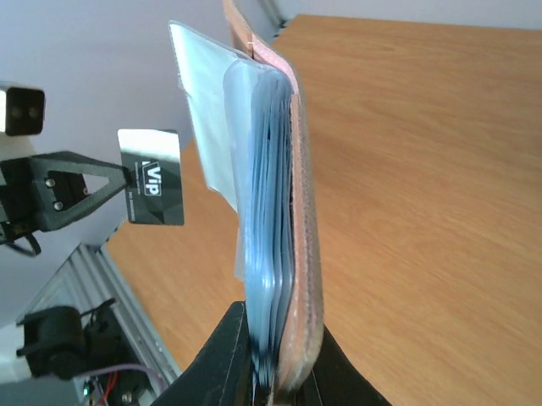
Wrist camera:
The camera sees the surface at (119,239) at a depth of 71.0 cm.
Straight-line distance, the surface at (107,115) to the surface at (500,99): 69.2 cm.
The difference in camera distance, the surface at (107,115) minus the surface at (243,345), is 61.4 cm.
The camera sees the surface at (438,84) at a depth of 50.6 cm.
Measured point to point, the surface at (119,239) and the surface at (222,365) are 72.3 cm apart.
The estimated distance from the surface at (438,84) to the surface at (243,345) is 55.1 cm.
Of the surface at (222,365) and the surface at (428,147), the more remote from the camera is the surface at (428,147).
